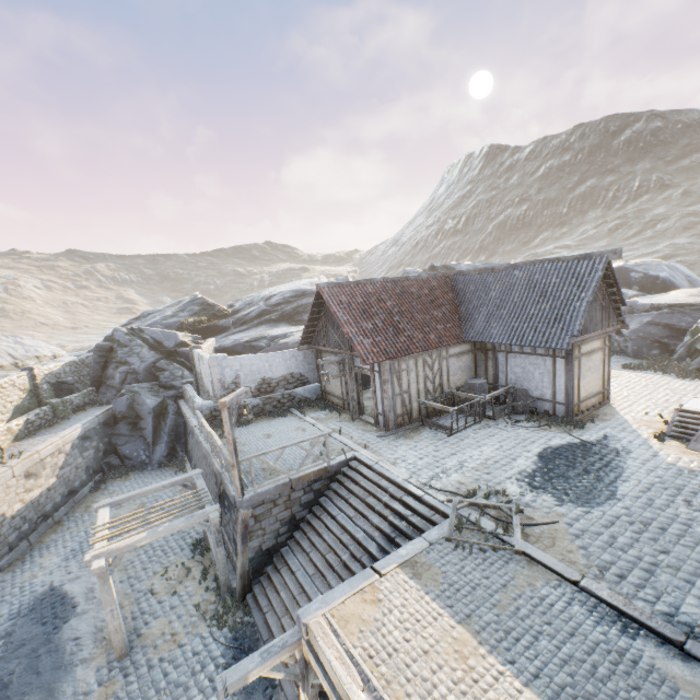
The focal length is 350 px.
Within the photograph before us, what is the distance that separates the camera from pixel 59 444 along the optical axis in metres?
16.7

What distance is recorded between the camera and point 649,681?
4.81 meters

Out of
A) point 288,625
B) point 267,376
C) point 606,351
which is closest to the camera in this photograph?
point 288,625

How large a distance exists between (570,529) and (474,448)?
4177 millimetres

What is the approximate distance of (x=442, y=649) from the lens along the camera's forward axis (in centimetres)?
551

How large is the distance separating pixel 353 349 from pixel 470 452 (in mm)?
5865

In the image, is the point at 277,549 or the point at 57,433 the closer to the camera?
the point at 277,549

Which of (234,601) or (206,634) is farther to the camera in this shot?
(234,601)

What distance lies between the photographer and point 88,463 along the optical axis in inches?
733

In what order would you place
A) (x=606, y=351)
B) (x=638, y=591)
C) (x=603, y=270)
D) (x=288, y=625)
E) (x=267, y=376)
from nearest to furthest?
(x=638, y=591)
(x=288, y=625)
(x=603, y=270)
(x=606, y=351)
(x=267, y=376)

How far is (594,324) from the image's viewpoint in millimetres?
13352

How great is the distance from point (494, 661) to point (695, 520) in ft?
19.4

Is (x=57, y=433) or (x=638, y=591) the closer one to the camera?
(x=638, y=591)

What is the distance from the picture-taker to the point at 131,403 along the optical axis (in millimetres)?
21141

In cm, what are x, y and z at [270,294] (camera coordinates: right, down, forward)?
(-762, -531, 3362)

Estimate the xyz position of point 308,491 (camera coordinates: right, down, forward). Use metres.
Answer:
(-1.34, 4.64, 11.47)

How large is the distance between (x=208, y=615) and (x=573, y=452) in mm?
12070

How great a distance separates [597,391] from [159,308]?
3344cm

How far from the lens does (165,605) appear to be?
10781 millimetres

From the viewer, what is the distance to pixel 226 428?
9844mm

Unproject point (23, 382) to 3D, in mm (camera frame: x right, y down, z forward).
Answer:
(-17898, 1769, 19188)

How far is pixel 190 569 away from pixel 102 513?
3534 millimetres

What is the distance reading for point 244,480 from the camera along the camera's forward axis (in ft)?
36.6
